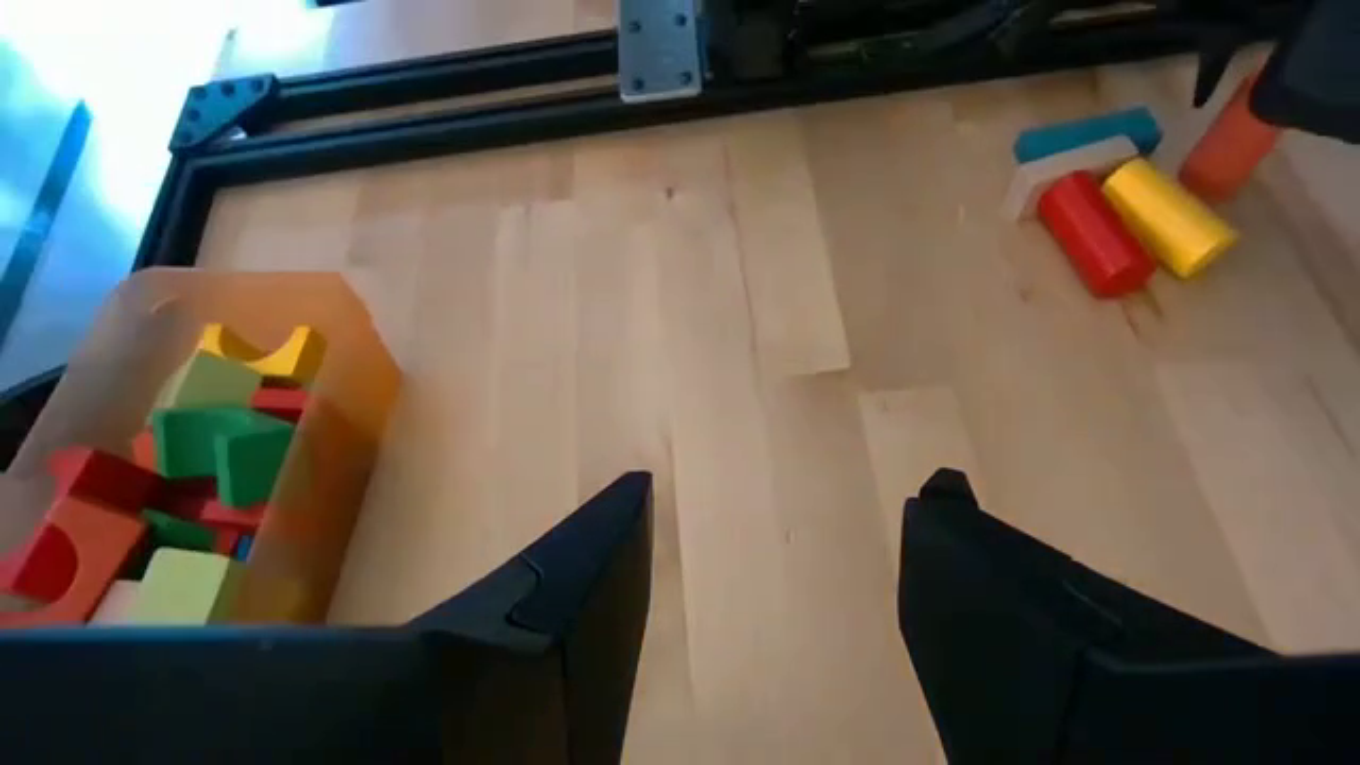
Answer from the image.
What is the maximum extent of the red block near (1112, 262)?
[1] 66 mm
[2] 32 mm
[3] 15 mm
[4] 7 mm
1
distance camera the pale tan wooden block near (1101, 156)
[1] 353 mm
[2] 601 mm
1
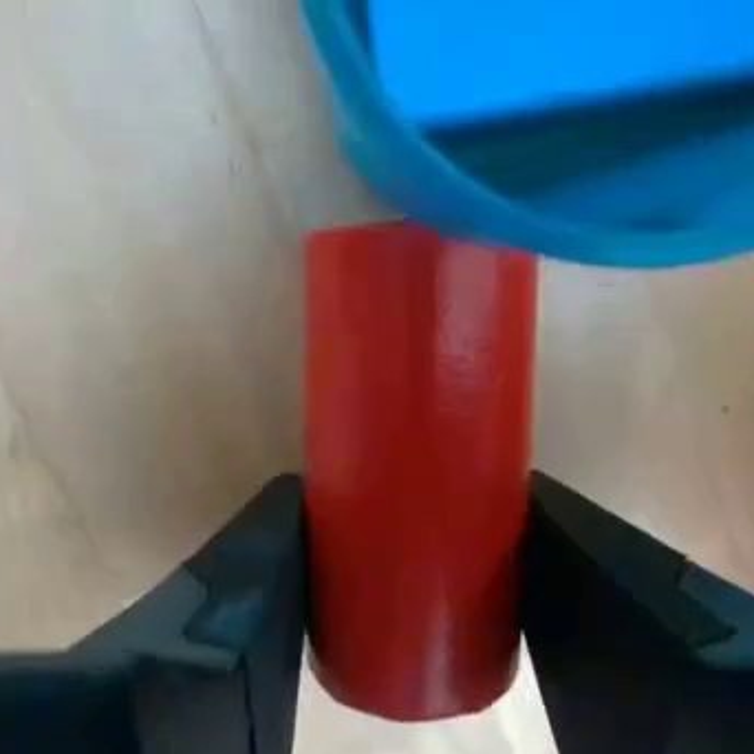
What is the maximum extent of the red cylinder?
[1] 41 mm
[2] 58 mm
2
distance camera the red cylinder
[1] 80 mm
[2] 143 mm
1
